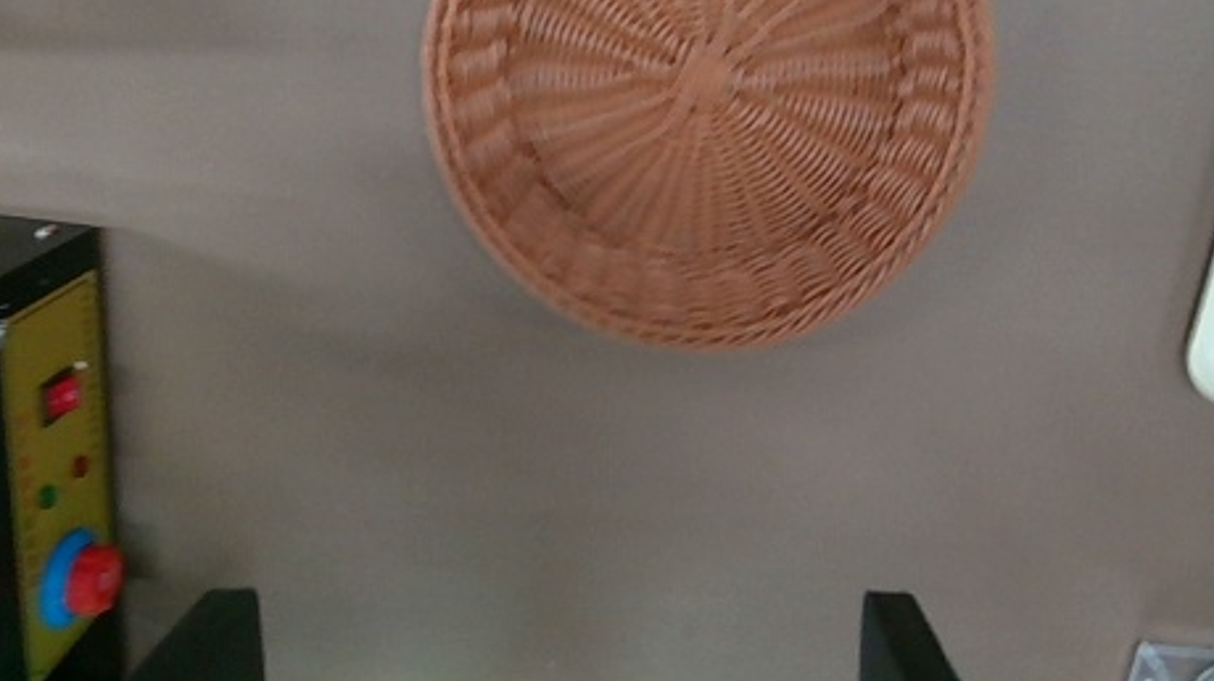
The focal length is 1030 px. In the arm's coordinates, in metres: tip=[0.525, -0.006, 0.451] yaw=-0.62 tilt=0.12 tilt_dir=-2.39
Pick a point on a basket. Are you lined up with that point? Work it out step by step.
Basket: pixel (705, 48)
Spot straight below the gripper: (637, 157)
Error right in the image ~ 0.038 m
Error up in the image ~ 0.062 m
Image right, in the arm's axes = (cos(yaw), sin(yaw)) = (cos(-0.62), sin(-0.62)) = (0.814, -0.581)
Image up, in the arm's axes = (-sin(yaw), cos(yaw)) = (0.581, 0.814)
Move = error right * image right + error up * image up = 0.038 * (0.814, -0.581) + 0.062 * (0.581, 0.814) = (0.067, 0.028) m
Target = tip + move = (0.525, -0.006) + (0.067, 0.028) = (0.592, 0.022) m
Distance to move = sqrt(0.067**2 + 0.028**2) = 0.073 m
Lined up (within 0.02 m)? 0.073 >= 0.02, so no
